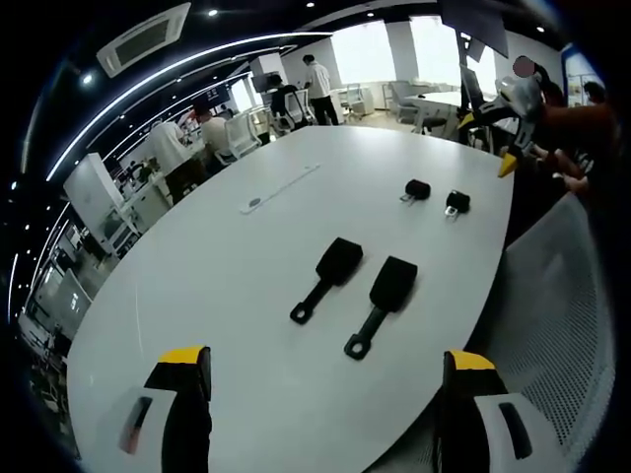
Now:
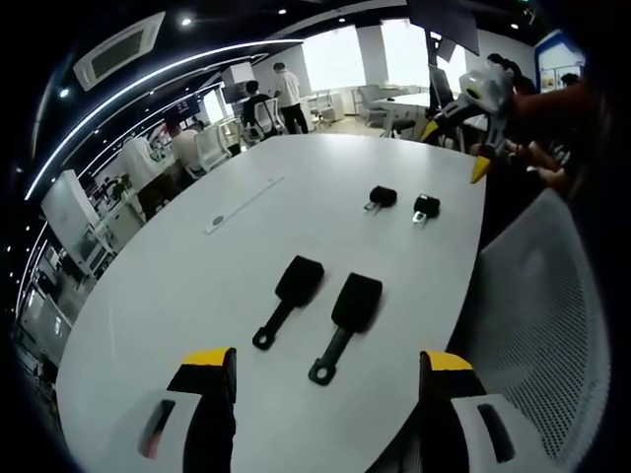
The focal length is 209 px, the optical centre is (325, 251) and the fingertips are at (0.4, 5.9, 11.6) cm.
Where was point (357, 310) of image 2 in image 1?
[393, 291]
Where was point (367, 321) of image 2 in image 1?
[401, 302]
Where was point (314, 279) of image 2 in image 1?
[353, 260]
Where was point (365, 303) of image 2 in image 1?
[400, 284]
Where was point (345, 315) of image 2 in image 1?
[382, 295]
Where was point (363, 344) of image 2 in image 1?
[397, 323]
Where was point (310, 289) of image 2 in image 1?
[348, 269]
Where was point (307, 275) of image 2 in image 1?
[346, 256]
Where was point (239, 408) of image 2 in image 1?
[270, 381]
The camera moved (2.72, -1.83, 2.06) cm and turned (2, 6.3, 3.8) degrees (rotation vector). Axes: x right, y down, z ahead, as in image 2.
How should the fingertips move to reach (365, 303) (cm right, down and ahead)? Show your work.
In image 1: (400, 284)
Lens distortion: small
With the camera's turn undone = (400, 284) rotated by (-2, -6.3, -3.8) degrees = (377, 286)
Parallax in y = 286 − 303 = -17 px
Pixels from centre = 286 − 251 = 35 px
Depth = (focal length × move down − pixels from centre × move ahead) ÷ parallax = (209 × (-1.83) − 35 × 2.06) ÷ (-17) = (-382.47 − 72.1) ÷ (-17) = -454.57 ÷ (-17) = 26.7 cm
Right of the camera ≈ 5.2 cm
Down from the camera ≈ 6.9 cm
Offset = (right, down, depth) − fingertips = (5.2, 6.9, 26.7) − (0.4, 5.9, 11.6) = (4.8, 1.0, 15.1) cm
Would the fingertips close on that exact spot? no
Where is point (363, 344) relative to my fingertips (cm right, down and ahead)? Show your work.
In image 1: (397, 323)
Lens distortion: too large to triangulate
Estimated depth ≈ 25.3 cm
Right of the camera ≈ 4.9 cm
Down from the camera ≈ 12.3 cm
Offset = (right, down, depth) − fingertips = (4.9, 12.3, 25.3) − (0.4, 5.9, 11.6) = (4.5, 6.4, 13.7) cm
Would the fingertips close on that exact spot? no
